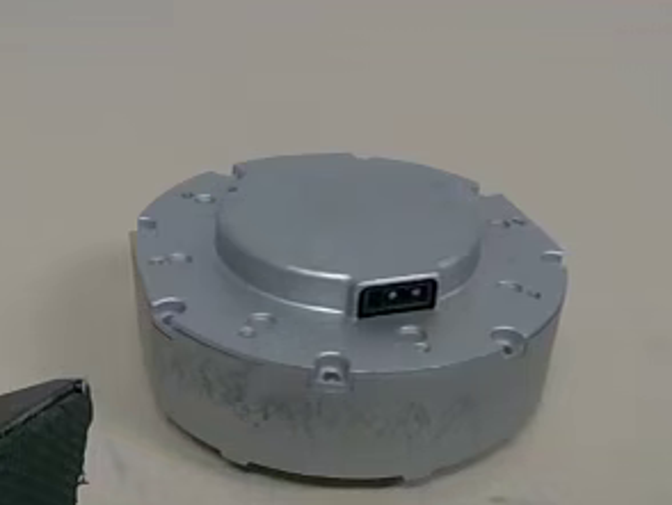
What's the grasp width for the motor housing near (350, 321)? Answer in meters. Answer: Around 0.084 m across.
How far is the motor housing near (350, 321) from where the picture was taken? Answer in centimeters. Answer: It's 17.6 cm away.
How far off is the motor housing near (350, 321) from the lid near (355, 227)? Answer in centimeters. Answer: That's roughly 2.4 cm.
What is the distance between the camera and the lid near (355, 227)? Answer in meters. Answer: Looks like 0.189 m.
